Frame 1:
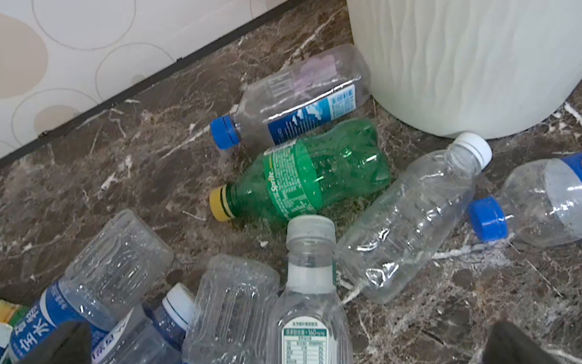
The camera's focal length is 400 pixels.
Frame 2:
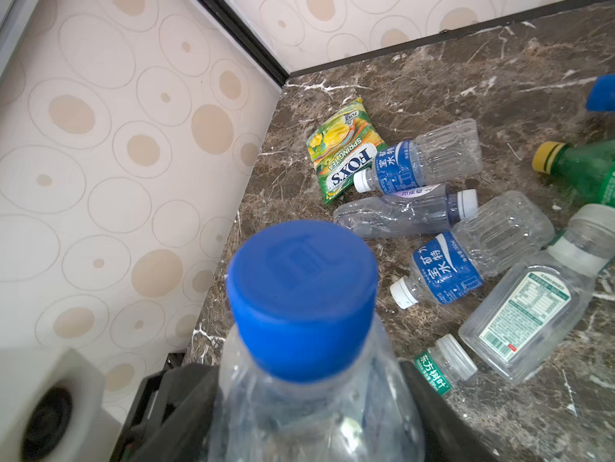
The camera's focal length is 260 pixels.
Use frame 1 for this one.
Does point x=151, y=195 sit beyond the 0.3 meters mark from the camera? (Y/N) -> Y
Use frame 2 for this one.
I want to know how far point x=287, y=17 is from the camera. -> 0.536 meters
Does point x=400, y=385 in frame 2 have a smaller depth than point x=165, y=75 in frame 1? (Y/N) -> Y
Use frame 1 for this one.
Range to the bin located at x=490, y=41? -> 0.252 meters
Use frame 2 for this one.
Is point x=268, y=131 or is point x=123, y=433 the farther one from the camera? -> Point x=268, y=131
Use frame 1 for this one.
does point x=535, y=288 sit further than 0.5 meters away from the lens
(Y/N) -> N
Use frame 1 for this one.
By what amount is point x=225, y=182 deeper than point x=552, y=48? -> 0.150 meters
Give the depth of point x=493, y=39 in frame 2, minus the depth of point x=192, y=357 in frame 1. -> 0.066 meters
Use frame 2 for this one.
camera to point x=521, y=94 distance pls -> 0.316 meters
